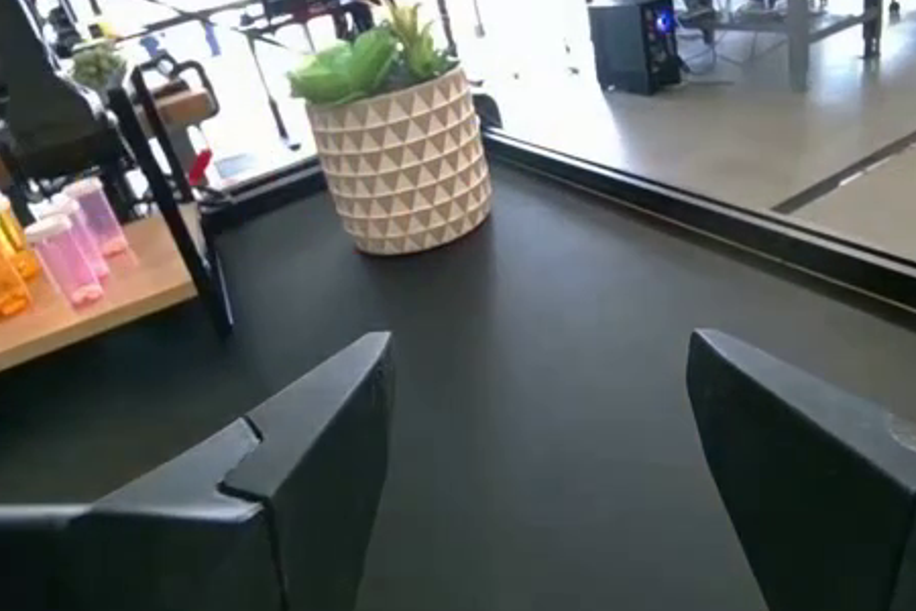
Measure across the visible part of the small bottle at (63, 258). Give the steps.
Actual size ≈ 6.5 cm
Endpoints: (43, 218), (86, 303)
Size in the image = √((86 − 43)² + (303 − 218)²) = 95 px
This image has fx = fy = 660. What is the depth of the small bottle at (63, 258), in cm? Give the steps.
Depth = focal length × actual size / size in the image = 660 × 6.5 / 95 = 45.2 cm
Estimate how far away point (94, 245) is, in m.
0.494
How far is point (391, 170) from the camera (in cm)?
48.6
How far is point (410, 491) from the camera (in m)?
0.301
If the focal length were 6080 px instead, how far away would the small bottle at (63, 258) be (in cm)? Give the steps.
Depth = focal length × actual size / size in the image = 6080 × 6.5 / 95 = 416.0 cm
